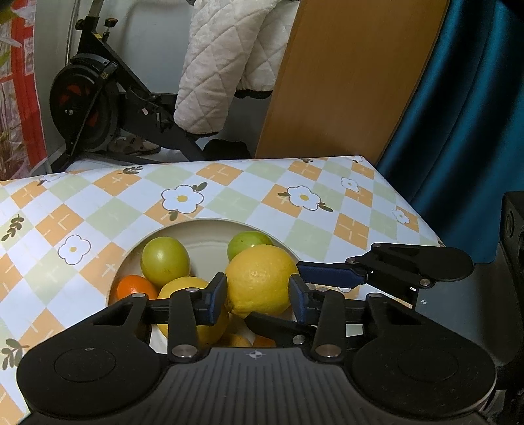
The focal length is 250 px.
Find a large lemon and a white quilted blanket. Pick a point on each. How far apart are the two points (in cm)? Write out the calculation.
Large lemon: pixel (259, 273), depth ≈ 15.4 cm
White quilted blanket: pixel (237, 39), depth ≈ 50.3 cm
Difference across the image ≈ 50.8 cm
Depth difference = 50.3 - 15.4 = 34.9 cm
Straight-line distance = √(difference across the image² + depth difference²) = √(50.8² + 34.9²) = 61.6 cm
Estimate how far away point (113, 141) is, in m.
1.006
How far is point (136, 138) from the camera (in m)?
1.132
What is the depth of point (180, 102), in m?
0.641
